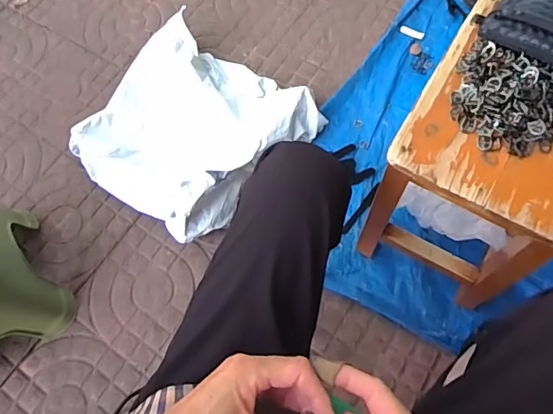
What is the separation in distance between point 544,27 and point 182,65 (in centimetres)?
70.6

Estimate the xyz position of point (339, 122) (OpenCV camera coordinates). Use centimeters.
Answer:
(13.9, -19.0, 105.2)

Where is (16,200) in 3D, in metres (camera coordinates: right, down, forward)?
(-0.584, -0.016, 1.053)

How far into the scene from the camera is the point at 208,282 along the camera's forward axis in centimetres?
50.7

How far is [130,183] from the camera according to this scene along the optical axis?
99.2cm

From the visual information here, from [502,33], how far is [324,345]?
59.5cm

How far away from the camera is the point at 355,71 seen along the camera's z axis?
3.591 feet

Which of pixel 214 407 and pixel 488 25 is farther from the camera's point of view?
pixel 488 25

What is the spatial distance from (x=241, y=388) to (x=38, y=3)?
133.6cm

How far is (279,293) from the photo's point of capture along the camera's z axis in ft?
1.596

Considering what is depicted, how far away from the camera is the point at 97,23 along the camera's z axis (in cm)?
121.4

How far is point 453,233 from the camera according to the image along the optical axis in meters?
0.793

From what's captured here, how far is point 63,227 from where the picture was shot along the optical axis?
1016mm

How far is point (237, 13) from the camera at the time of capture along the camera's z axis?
1193mm

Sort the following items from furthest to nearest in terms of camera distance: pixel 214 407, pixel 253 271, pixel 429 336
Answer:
1. pixel 429 336
2. pixel 253 271
3. pixel 214 407

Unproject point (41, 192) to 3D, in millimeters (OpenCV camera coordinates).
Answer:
(-525, -34, 1049)

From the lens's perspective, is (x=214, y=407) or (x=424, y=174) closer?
(x=214, y=407)

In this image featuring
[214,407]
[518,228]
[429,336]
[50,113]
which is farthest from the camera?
[50,113]

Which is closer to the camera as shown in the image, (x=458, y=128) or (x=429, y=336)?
(x=458, y=128)

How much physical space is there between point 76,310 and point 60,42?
713mm

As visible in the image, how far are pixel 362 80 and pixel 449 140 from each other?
0.546 meters

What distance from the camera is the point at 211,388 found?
0.341 m

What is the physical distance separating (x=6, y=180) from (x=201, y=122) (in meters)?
0.487
